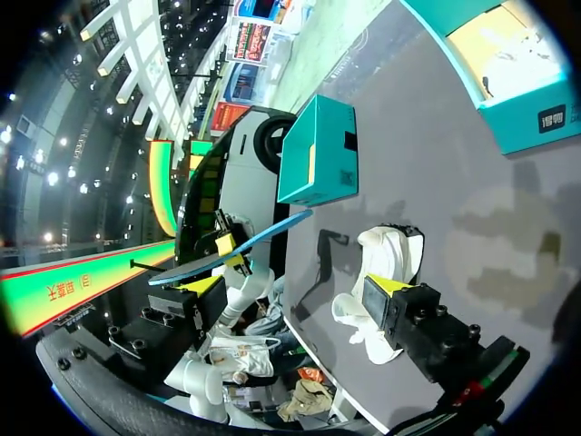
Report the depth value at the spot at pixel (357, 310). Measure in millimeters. ~274 mm.
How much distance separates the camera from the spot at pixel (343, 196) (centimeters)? ~59 cm.
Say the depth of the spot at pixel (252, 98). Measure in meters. ~6.04 m.
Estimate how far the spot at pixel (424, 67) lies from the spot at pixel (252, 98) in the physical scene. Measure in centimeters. ~707 cm.
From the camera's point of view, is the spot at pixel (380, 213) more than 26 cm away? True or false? True.
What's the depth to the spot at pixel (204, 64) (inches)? ~225 in.
